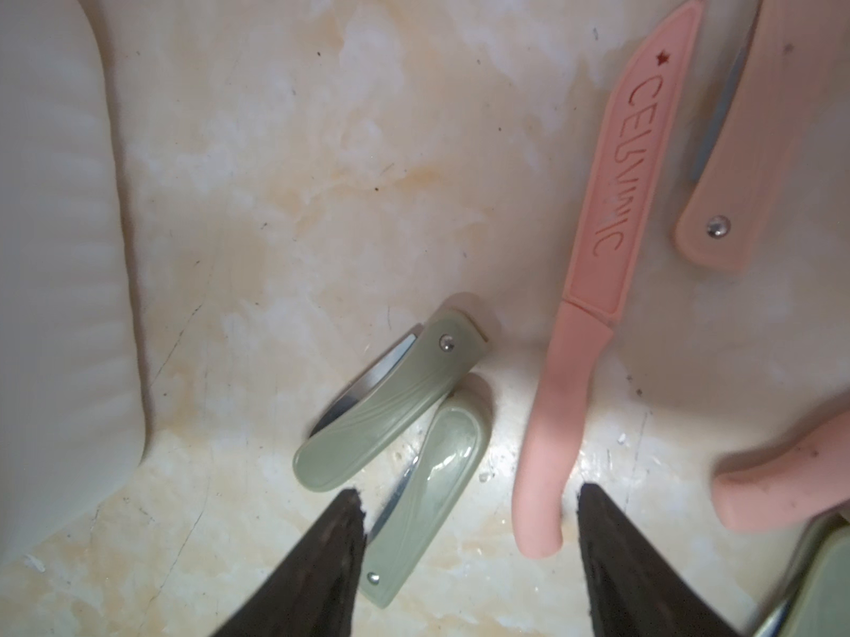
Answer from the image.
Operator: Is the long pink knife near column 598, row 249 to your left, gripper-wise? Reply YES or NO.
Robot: NO
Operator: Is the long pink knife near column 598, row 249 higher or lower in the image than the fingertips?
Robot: Higher
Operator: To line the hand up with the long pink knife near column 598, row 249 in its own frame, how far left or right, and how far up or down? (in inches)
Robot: 1.7 in to the right; 2.1 in up
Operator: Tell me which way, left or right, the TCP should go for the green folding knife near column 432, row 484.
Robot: Left
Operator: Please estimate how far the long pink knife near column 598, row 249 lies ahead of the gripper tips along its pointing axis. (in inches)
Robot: Approx. 1.9 in
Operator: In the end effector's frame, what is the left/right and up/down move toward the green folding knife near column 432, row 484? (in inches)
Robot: 0.5 in to the left; 1.2 in down
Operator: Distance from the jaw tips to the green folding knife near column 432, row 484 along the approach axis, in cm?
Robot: Approx. 3.5 cm
